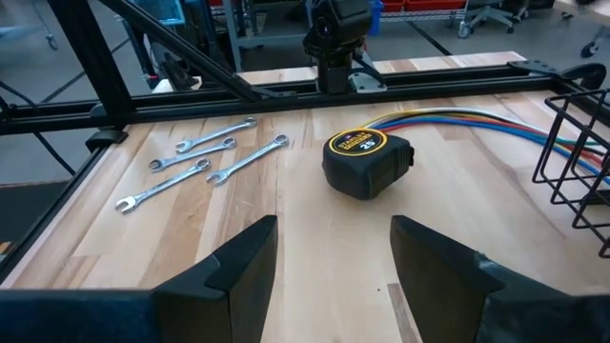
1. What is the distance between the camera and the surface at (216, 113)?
around 0.511 m
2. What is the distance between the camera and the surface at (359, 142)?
around 0.332 m
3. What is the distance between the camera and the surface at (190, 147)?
around 0.446 m
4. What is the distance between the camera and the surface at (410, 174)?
around 0.374 m
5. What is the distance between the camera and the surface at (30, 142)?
around 1.958 m
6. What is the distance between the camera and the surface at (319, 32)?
around 0.440 m
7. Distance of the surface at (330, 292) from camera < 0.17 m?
nope
